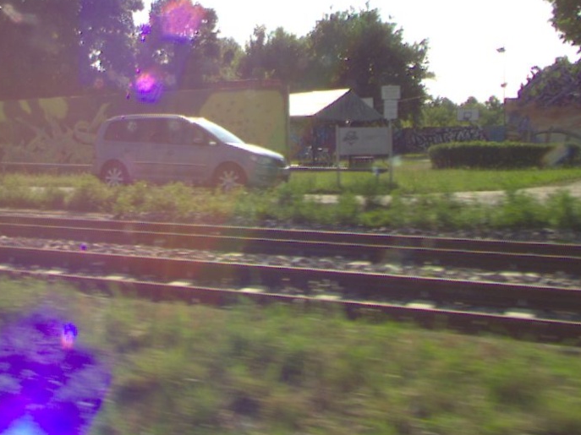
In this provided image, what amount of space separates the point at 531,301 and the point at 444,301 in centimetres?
56

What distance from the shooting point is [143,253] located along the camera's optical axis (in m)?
8.09

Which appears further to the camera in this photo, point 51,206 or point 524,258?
point 51,206

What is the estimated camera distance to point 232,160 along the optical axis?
55.4 feet

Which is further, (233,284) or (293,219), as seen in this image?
(293,219)

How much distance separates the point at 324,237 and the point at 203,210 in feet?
7.33

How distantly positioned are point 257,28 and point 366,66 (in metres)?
9.60

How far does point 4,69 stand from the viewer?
38.9 m

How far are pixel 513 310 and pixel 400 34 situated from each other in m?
72.6

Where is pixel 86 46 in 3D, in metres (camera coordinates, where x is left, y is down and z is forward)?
(10.94, -8.90, 43.57)

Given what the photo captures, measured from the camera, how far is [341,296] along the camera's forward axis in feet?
21.5

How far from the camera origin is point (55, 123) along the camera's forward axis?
30969mm

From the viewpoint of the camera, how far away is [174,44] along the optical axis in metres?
51.6

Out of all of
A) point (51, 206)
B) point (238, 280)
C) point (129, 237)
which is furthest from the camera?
point (51, 206)

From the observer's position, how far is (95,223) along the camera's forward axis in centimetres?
1118

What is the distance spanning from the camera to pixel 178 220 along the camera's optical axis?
37.5ft

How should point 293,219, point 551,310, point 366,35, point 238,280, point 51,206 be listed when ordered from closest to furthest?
point 551,310 < point 238,280 < point 293,219 < point 51,206 < point 366,35

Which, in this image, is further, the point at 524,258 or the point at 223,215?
the point at 223,215

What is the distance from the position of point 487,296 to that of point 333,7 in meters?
71.5

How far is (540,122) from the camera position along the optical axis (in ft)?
147

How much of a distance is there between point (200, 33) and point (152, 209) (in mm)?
41989

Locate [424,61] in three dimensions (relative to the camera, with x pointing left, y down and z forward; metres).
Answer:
(-11.05, -12.94, 74.59)

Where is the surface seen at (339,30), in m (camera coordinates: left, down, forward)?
(-3.95, -15.34, 72.73)
